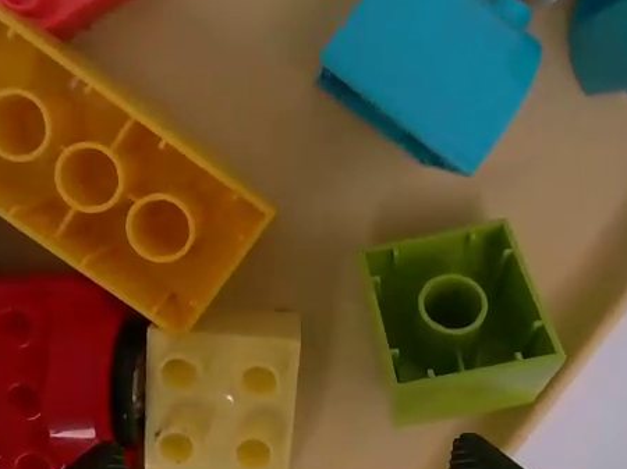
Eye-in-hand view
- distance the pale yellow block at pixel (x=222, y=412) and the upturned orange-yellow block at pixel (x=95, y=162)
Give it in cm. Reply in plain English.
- The distance is about 5.8cm.
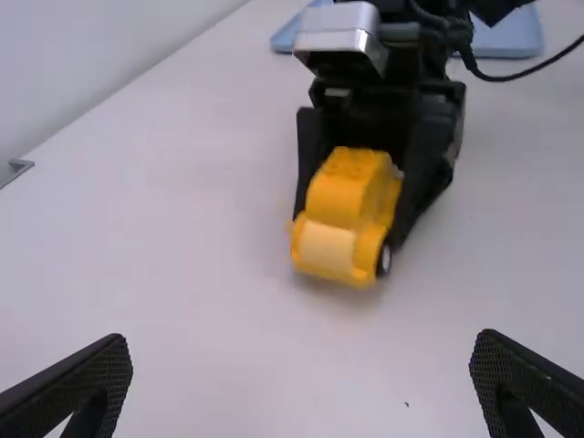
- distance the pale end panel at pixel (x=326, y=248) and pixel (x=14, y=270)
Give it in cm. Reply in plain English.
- The distance is about 25.0cm.
